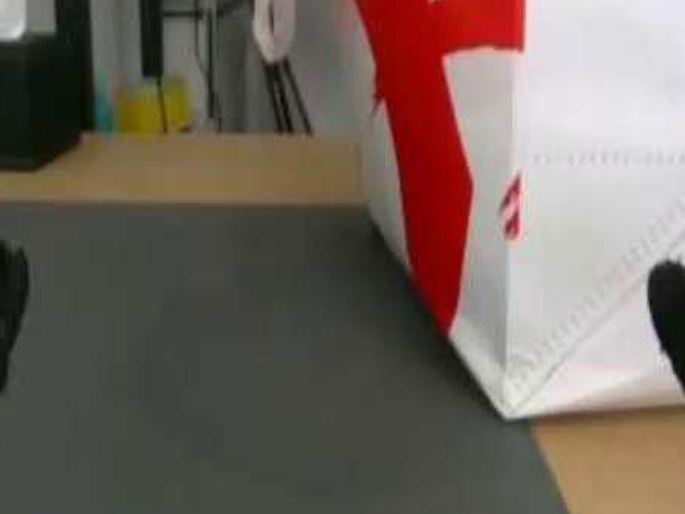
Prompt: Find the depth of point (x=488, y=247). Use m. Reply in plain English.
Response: The distance from the camera to point (x=488, y=247) is 0.351 meters.

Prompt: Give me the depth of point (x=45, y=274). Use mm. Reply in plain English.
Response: In this image, the depth of point (x=45, y=274) is roughly 489 millimeters.

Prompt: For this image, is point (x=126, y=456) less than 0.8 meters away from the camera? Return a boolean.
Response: true

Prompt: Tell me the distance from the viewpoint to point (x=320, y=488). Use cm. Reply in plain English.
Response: Point (x=320, y=488) is at a depth of 31.3 centimeters.

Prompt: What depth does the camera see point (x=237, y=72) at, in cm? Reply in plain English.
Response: The estimated depth of point (x=237, y=72) from the camera is 253.3 centimeters.

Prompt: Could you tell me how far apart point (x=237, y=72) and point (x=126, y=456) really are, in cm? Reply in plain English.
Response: The vector from point (x=237, y=72) to point (x=126, y=456) has a length of 228.8 centimeters.

